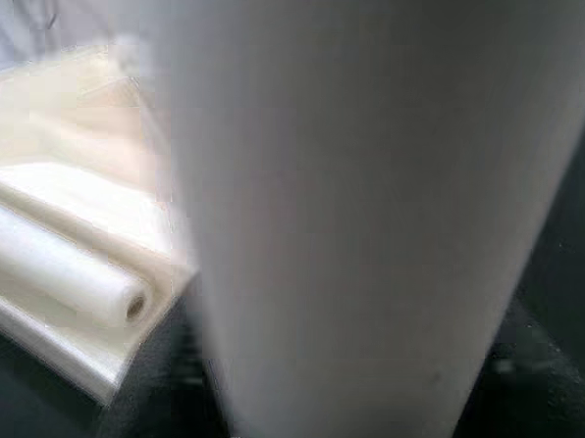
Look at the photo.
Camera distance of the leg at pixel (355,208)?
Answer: 4.4 centimetres from the camera.
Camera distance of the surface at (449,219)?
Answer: 4.5 centimetres from the camera.
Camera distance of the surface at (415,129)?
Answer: 3.9 centimetres from the camera.
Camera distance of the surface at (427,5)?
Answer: 3.4 centimetres from the camera.
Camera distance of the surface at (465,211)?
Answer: 4.5 centimetres from the camera.
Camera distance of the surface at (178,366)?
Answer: 6.1 centimetres from the camera.
